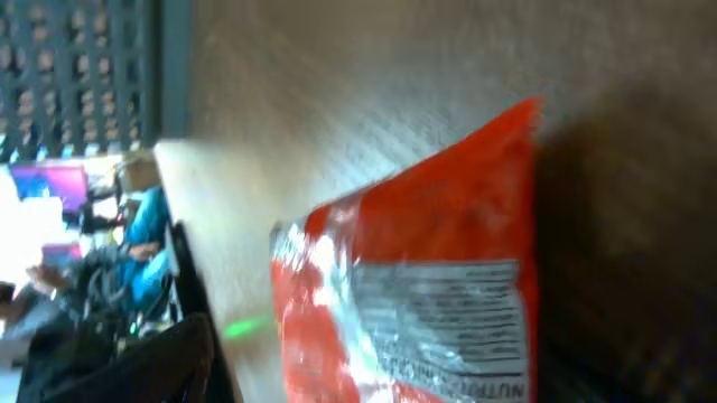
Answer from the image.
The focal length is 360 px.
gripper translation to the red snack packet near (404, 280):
0 inches to the right, 1 inch up, 0 inches back.
